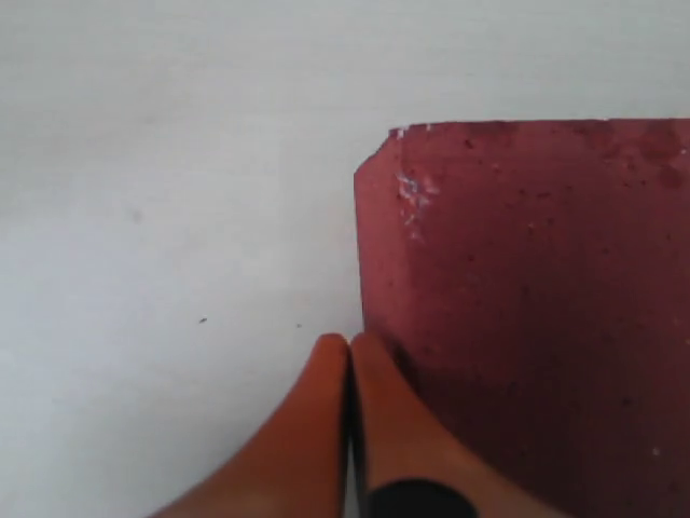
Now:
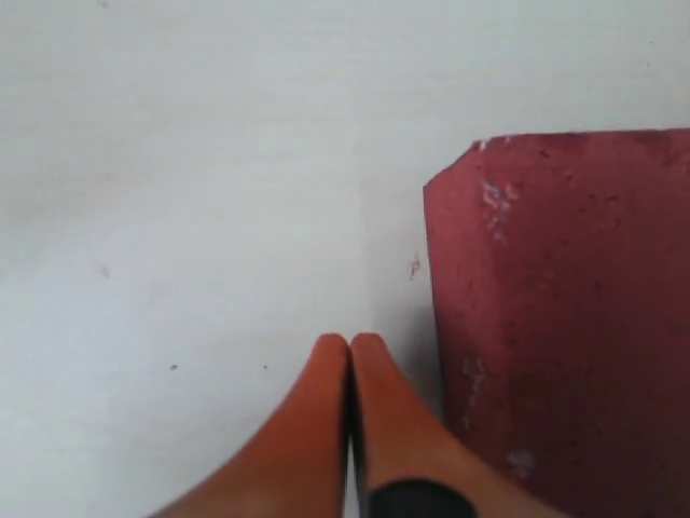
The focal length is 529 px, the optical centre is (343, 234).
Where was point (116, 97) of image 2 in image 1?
[162, 34]
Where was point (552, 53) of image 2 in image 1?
[614, 19]
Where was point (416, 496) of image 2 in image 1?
on the gripper
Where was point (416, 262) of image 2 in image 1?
hidden
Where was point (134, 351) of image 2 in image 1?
[174, 303]
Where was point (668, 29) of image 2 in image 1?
out of view
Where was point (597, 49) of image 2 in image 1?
[659, 18]
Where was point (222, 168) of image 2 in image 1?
[271, 118]
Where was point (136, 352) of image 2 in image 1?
[176, 305]
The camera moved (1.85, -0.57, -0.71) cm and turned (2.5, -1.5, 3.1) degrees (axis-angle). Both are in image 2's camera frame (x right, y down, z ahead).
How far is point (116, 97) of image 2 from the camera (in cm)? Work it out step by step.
Same point in image 1: (162, 34)
Lens distortion: small
Corrected for the turn = (162, 34) rotated by (-2.5, 1.5, -3.1) degrees = (170, 71)
Shift in x = 170 - 116 = 54 px
Pixels from centre = 170 - 343 = -173 px
Depth = (focal length × move right - pixels from centre × move ahead) / shift = (529 × 1.85 - (-173) × (-0.71)) / 54 = (978.65 - 122.83) / 54 = 855.82 / 54 = 15.8 cm
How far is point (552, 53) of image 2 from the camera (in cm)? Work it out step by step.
Same point in image 1: (614, 19)
Lens distortion: small
Corrected for the turn = (614, 19) rotated by (-2.5, 1.5, -3.1) degrees = (615, 28)
Shift in x = 615 - 552 = 63 px
Pixels from centre = 615 - 343 = 272 px
Depth = (focal length × move right - pixels from centre × move ahead) / shift = (529 × 1.85 - 272 × (-0.71)) / 63 = (978.65 - (-193.12)) / 63 = 1171.77 / 63 = 18.6 cm
